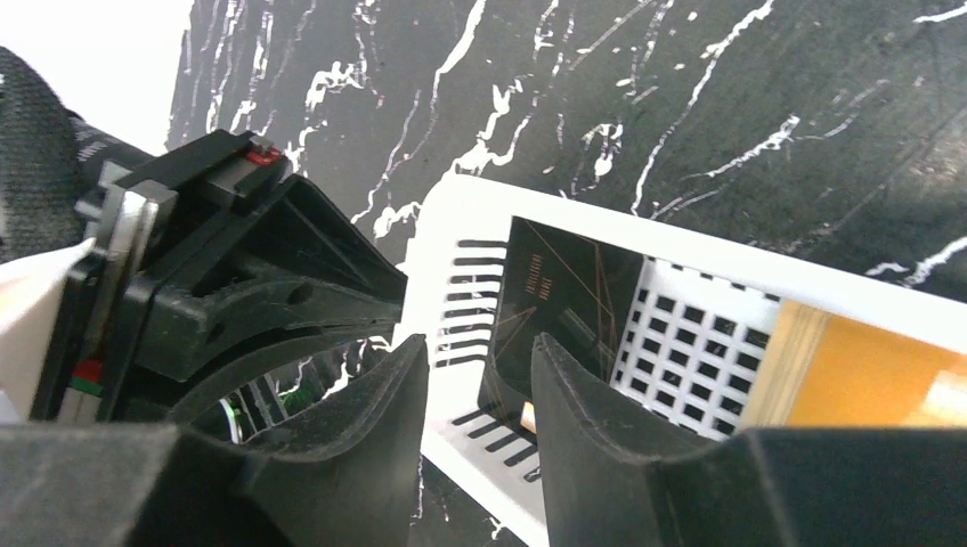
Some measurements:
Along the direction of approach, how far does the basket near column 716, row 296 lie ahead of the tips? 10 millimeters
